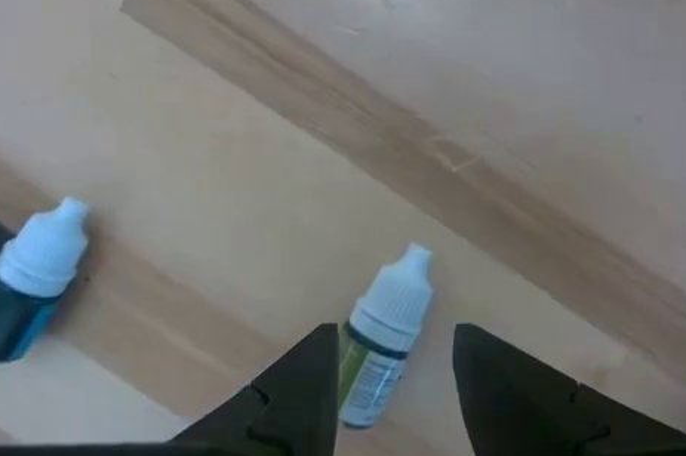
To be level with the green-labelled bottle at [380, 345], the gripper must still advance 0.9 centimeters.
